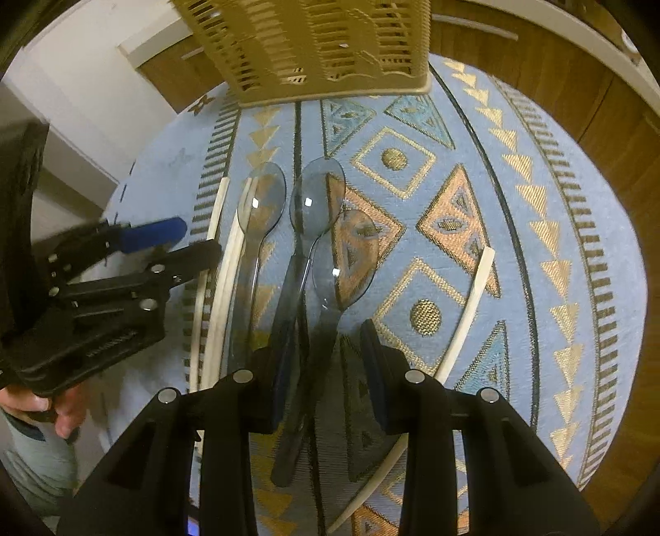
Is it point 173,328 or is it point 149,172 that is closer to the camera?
point 173,328

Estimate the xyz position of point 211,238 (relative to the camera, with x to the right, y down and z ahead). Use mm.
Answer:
(-85, -23, 169)

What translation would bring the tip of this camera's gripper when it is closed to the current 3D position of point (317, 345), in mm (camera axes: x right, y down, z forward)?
(-7, 5, 5)

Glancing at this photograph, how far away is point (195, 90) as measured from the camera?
1.439 ft

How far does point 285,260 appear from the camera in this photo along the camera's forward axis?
152 mm

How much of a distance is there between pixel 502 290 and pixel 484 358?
0.039 metres

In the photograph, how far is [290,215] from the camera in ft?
0.523

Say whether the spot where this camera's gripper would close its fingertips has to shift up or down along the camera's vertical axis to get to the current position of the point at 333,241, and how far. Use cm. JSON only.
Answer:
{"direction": "up", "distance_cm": 5.3}

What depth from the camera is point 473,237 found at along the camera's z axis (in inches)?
5.12

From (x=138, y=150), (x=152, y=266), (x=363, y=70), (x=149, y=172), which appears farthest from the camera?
(x=138, y=150)

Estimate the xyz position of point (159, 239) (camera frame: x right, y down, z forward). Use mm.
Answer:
(-126, -22, 157)

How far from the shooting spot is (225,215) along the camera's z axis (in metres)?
0.173

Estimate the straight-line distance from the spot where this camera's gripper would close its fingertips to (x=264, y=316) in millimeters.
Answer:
43

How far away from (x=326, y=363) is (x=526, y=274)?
128mm

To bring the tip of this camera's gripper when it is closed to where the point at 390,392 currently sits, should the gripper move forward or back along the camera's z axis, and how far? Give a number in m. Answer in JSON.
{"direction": "back", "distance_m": 0.055}

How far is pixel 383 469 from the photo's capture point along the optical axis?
10.5 cm

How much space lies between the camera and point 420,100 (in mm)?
166

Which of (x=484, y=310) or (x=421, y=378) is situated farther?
(x=484, y=310)

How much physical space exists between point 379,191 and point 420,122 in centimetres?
7.3

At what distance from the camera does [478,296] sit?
12.0cm

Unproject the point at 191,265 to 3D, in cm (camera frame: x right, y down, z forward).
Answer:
(-7.9, -0.2, 13.1)

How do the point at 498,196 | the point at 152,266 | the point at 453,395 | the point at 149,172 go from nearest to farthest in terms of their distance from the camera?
1. the point at 453,395
2. the point at 152,266
3. the point at 498,196
4. the point at 149,172

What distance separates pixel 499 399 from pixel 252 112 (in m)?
0.273

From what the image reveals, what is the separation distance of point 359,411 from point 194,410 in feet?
0.282

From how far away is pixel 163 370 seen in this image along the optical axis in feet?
0.499

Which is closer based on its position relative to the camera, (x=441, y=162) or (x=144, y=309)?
(x=144, y=309)

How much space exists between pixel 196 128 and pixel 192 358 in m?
0.236
